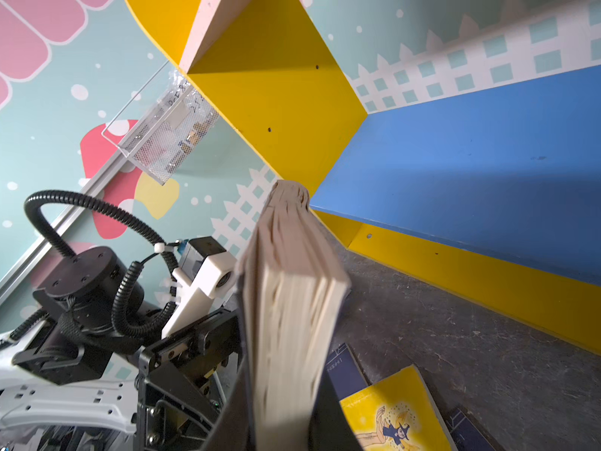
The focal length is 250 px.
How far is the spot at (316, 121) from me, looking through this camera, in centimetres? It's 41.4 cm away.
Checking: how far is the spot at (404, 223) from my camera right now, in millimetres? Maybe 286 mm.
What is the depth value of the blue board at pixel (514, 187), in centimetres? The depth is 23.4 cm.
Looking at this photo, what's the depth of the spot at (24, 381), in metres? 0.276 m, roughly.
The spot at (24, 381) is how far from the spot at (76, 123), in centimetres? Roughly 48.9 cm.
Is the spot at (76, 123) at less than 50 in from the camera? yep
